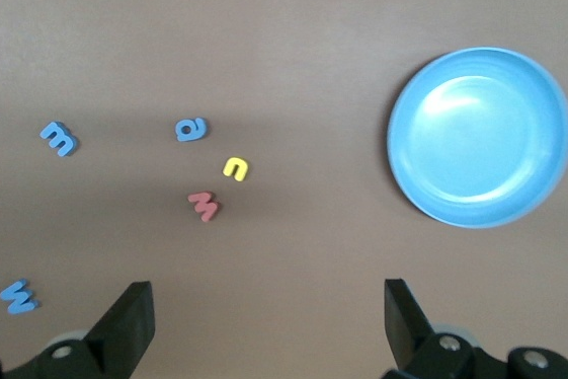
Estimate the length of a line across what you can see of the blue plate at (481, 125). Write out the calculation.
Actual size: about 19.6 cm
Edges: (480, 48), (480, 227)
Apparent size = 227 - 48 = 179 px
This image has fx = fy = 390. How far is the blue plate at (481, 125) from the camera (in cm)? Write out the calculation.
Depth = focal length * actual size / apparent size = 390 * 19.6 / 179 = 42.7 cm
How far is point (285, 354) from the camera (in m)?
0.475
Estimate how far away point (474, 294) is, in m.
0.467
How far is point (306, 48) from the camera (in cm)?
43.4
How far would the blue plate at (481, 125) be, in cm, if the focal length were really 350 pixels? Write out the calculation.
Depth = focal length * actual size / apparent size = 350 * 19.6 / 179 = 38.3 cm
